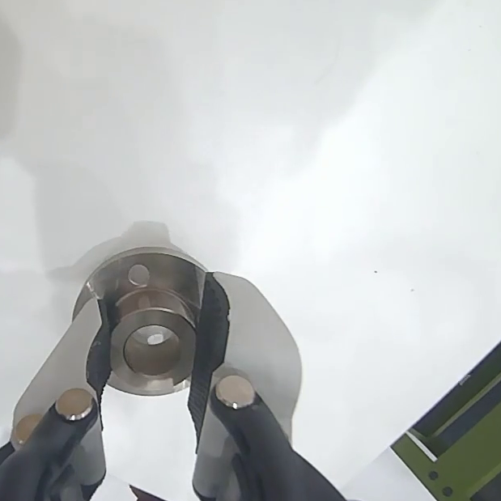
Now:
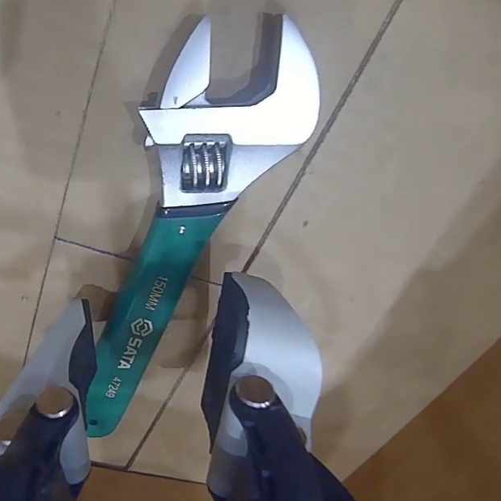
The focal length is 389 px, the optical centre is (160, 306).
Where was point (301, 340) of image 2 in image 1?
moved
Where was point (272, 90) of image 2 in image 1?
out of view
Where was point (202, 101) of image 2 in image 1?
out of view
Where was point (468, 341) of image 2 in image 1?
out of view
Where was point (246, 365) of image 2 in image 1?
moved
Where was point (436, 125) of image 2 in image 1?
out of view
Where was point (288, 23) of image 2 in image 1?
out of view
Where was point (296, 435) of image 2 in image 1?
on the gripper
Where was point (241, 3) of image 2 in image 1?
out of view
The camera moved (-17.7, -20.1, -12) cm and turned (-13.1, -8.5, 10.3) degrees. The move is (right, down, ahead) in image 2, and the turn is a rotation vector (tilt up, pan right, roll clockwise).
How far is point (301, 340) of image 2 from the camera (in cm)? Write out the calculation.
In image 1: it moved, so can't triangulate
Estimated depth ≈ 9.7 cm
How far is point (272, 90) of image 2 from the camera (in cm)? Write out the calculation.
In image 1: out of view, so can't triangulate
Estimated depth ≈ 9.1 cm
